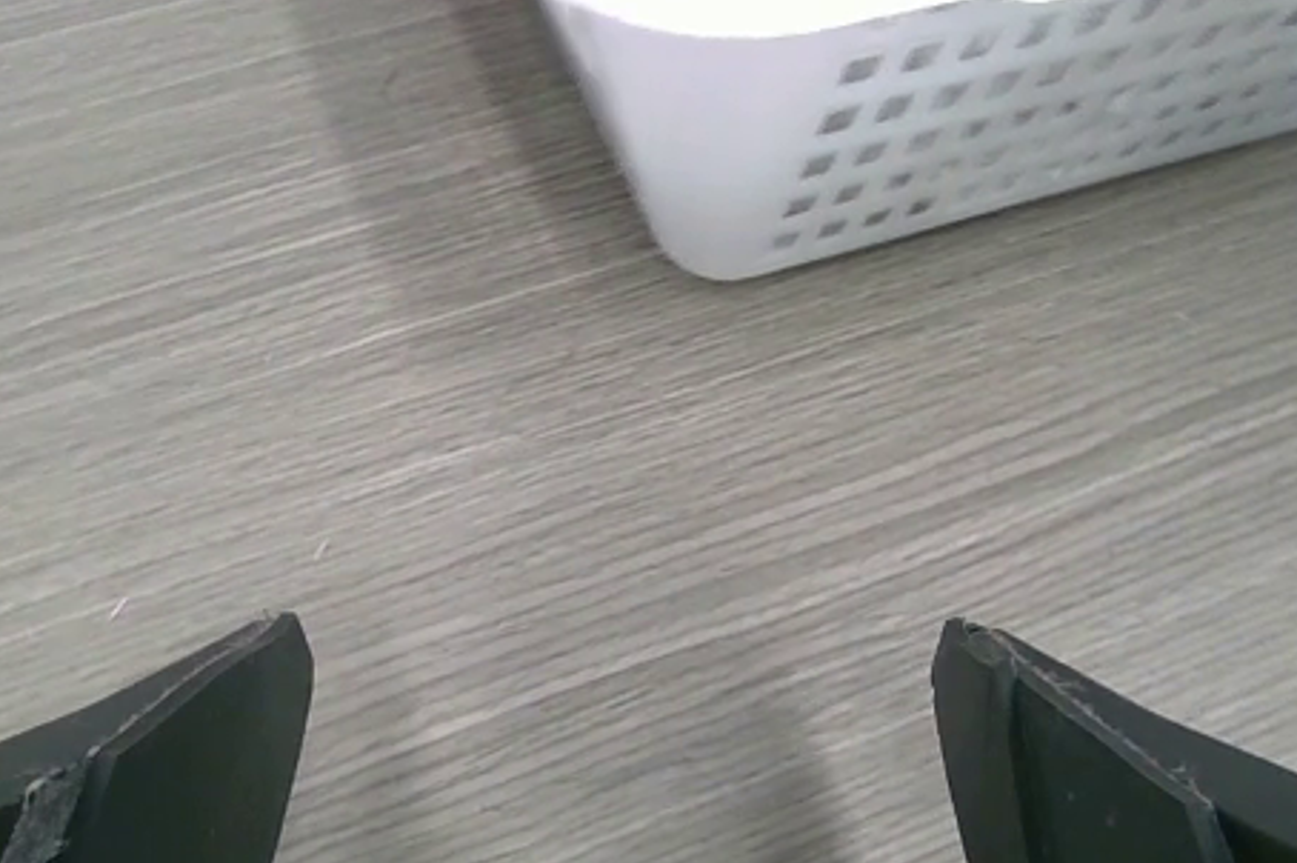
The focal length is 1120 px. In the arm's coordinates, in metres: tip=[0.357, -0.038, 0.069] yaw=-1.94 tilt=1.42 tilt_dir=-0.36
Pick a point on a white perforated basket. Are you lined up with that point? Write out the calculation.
White perforated basket: at (812, 101)
Going straight down, the gripper lands at: (628, 789)
Error right in the picture ≈ 0.030 m
Error up in the picture ≈ 0.089 m
Picture right, in the arm's axes = (cos(yaw), sin(yaw)) = (cos(-1.94), sin(-1.94)) = (-0.361, -0.933)
Picture up, in the arm's axes = (-sin(yaw), cos(yaw)) = (0.933, -0.361)
Move = error right · picture right + error up · picture up = 0.030 · (-0.361, -0.933) + 0.089 · (0.933, -0.361) = (0.072, -0.060) m
New position = tip + move = (0.357, -0.038) + (0.072, -0.060) = (0.429, -0.098) m
Distance to move = √(0.072² + (-0.060)²) = 0.094 m
Lined up (within 0.02 m)? 0.094 ≥ 0.02, so no
